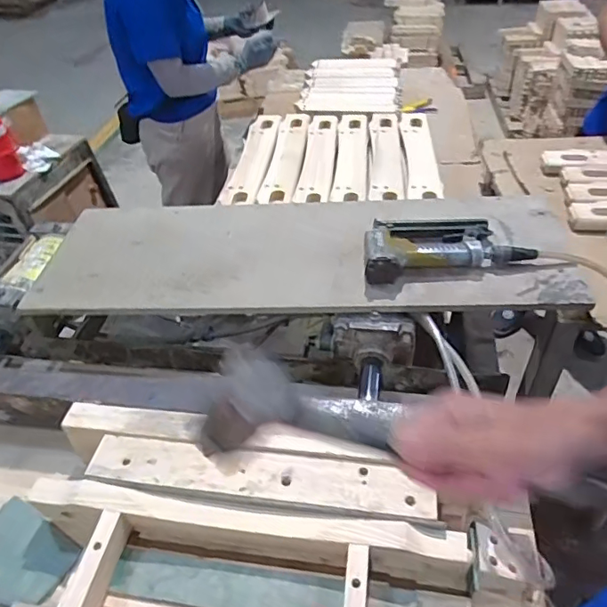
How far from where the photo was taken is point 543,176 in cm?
116.2

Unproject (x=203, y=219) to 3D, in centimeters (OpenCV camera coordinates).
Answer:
(-18.1, -15.2, 93.9)

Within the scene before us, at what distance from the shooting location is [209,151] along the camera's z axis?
173.9cm

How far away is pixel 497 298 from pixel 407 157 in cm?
68.4

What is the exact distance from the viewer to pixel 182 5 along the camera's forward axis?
1.599 meters

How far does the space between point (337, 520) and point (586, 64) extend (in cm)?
211.2

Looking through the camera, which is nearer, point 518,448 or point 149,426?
point 518,448

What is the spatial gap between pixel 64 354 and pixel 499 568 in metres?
0.703

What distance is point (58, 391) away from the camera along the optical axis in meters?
0.686

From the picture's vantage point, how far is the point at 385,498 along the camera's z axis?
1.819ft

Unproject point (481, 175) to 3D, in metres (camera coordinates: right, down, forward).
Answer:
(0.486, -0.350, 1.423)

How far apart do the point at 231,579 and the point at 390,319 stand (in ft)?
1.238

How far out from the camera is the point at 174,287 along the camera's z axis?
0.800 metres

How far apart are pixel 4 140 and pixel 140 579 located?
1.928 m

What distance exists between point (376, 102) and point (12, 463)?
1.344 m

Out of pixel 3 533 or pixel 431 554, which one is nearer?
pixel 431 554

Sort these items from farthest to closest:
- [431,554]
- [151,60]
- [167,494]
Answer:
[151,60] > [167,494] > [431,554]

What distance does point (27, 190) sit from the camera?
1991 mm

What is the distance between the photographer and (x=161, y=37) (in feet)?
5.022

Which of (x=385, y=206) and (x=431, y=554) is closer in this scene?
(x=431, y=554)

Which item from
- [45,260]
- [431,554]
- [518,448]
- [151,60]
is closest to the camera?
[518,448]

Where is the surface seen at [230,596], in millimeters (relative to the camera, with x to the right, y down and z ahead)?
(-76, 302, 535)

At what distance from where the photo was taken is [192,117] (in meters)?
1.649
